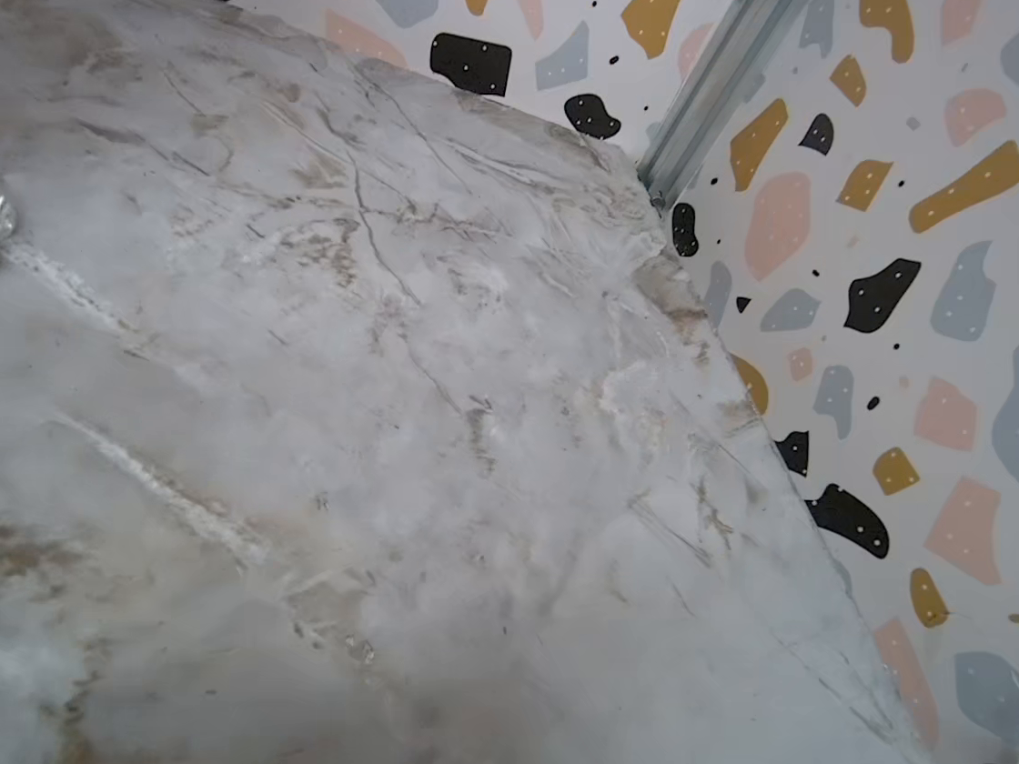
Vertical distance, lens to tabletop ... 0.164 m
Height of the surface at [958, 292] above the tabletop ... 0.080 m
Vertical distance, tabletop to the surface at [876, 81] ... 0.113 m
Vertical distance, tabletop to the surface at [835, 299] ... 0.033 m
